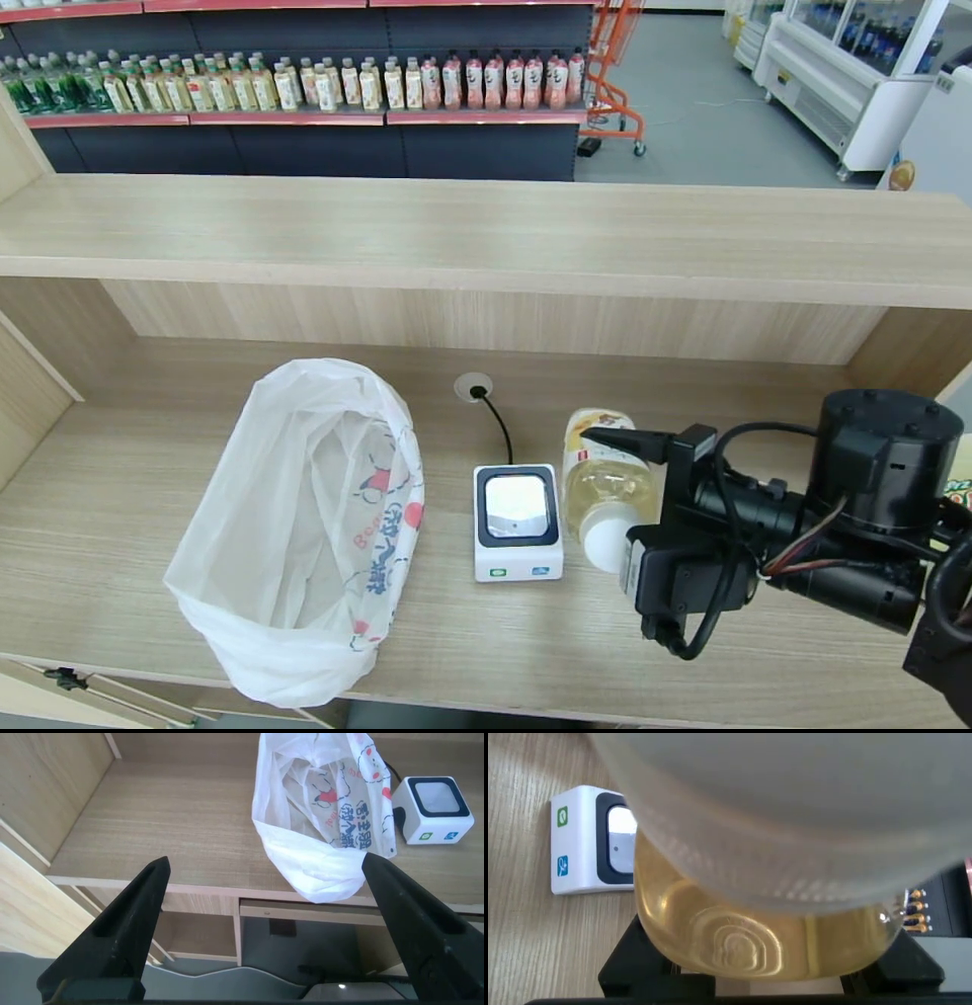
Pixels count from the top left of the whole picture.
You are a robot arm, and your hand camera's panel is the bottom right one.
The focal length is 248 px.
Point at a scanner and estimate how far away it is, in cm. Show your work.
Pixel: (590, 839)
Edges: (593, 786), (593, 892)
Size in the image = 892 - 786 = 106 px
Real size ~ 9.3 cm
Distance = focal length * real size / size in the image = 248 * 9.3 / 106 = 21.8 cm
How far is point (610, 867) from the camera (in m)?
0.219
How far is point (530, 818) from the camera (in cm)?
22.2
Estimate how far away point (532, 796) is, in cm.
22.5
